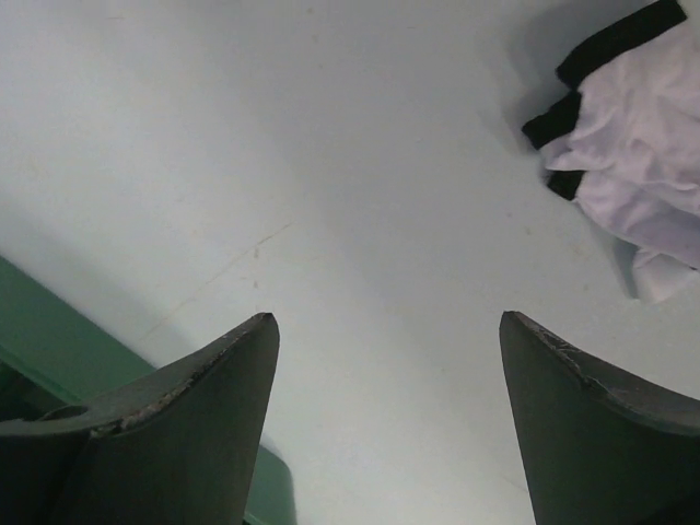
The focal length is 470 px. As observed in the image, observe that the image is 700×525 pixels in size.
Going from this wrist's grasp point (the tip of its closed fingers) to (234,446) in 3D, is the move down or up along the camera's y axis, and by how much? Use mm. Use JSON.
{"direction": "down", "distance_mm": 24}

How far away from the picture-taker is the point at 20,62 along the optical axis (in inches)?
10.28

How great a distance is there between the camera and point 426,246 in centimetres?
30.1

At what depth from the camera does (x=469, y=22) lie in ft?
0.913

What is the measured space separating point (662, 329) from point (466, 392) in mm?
158

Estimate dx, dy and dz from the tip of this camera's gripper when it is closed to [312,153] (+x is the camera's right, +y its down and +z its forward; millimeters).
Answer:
(-34, -84, 135)

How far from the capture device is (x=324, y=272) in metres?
0.297

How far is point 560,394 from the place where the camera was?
9.3 centimetres

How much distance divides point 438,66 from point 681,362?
0.943ft

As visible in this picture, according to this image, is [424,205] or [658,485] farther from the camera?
[424,205]

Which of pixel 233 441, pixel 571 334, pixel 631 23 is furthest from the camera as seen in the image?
pixel 571 334

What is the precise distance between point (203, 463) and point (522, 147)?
0.884ft

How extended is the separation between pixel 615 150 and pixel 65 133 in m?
0.318

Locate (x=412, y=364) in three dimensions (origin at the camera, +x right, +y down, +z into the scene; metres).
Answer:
(0.043, 0.069, 0.315)

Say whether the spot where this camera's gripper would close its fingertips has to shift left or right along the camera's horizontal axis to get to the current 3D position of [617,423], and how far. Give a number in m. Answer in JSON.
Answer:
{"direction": "right", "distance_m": 0.029}

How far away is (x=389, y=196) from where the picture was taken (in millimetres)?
293

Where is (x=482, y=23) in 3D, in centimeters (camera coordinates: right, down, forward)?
(8.1, -14.6, 27.9)

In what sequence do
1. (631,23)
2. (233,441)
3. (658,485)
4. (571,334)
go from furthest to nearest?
(571,334), (631,23), (233,441), (658,485)

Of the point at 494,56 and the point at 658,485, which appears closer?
the point at 658,485

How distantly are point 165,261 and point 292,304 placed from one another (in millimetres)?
78

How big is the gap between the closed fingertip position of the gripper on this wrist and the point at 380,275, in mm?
153

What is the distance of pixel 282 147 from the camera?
0.281 metres

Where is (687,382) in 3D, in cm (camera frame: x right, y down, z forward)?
(26.3, 9.4, 34.2)

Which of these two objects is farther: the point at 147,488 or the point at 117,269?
the point at 117,269

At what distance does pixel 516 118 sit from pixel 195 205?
205 mm

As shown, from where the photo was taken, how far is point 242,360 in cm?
11.7

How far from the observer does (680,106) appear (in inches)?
11.50
